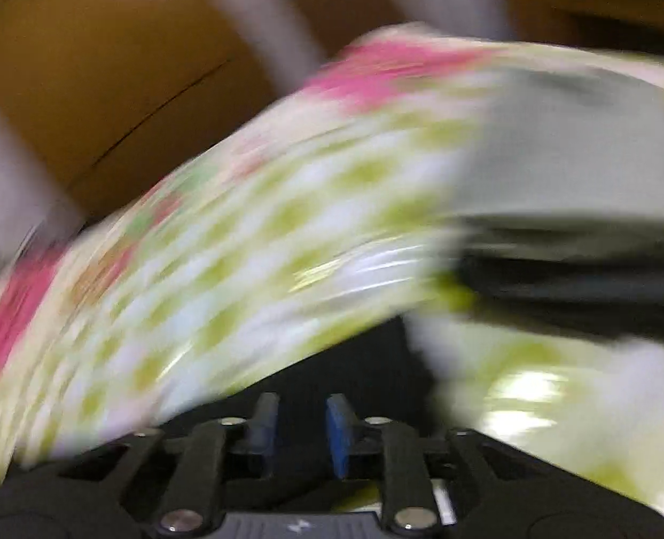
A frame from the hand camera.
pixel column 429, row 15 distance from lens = 251.8 centimeters
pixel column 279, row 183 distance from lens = 52.9 centimeters
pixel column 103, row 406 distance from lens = 39.8 centimeters
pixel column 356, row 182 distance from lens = 44.4 centimeters
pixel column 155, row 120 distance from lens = 209.5 centimeters
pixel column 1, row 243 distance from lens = 157.7 centimeters
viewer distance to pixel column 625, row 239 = 16.6 centimeters
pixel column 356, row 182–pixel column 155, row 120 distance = 212.5 centimeters
